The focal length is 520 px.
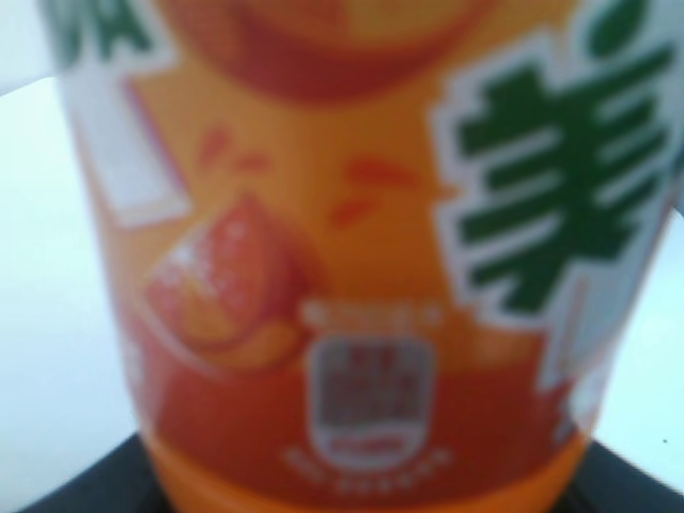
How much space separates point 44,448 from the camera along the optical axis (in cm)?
17.8

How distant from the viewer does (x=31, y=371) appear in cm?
20.2

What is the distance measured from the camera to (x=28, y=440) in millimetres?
180

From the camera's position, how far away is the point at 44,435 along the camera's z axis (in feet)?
0.595

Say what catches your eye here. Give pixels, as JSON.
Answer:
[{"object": "blurred orange label", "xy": [353, 268]}]

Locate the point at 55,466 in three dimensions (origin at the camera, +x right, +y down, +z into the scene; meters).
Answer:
(-0.095, 0.074, 0.173)

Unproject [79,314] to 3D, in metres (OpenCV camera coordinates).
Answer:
(-0.114, 0.031, 0.227)

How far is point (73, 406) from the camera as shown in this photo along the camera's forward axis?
0.633 ft

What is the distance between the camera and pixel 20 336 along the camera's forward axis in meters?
0.215

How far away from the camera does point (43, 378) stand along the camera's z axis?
20.0 centimetres

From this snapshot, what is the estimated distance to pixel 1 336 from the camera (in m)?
0.216
